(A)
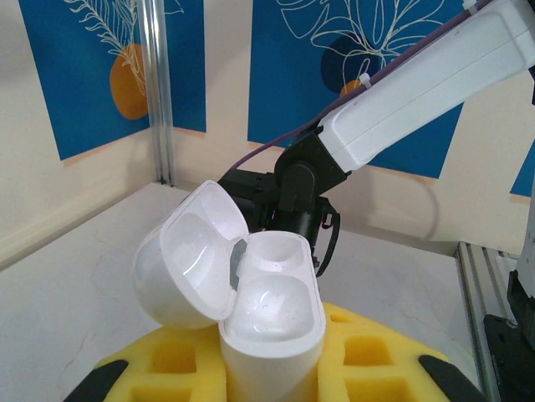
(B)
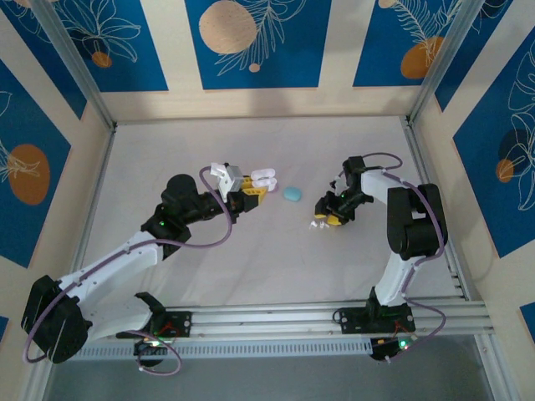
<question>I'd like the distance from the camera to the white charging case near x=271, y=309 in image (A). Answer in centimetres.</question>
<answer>Its depth is about 7.0 centimeters.</answer>
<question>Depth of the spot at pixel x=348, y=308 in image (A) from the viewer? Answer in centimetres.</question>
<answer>Depth: 49.9 centimeters.</answer>
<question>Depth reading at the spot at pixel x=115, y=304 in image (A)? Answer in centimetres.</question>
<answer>About 48.0 centimeters.</answer>
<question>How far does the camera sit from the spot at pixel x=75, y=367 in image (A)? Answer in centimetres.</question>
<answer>39.2 centimeters.</answer>
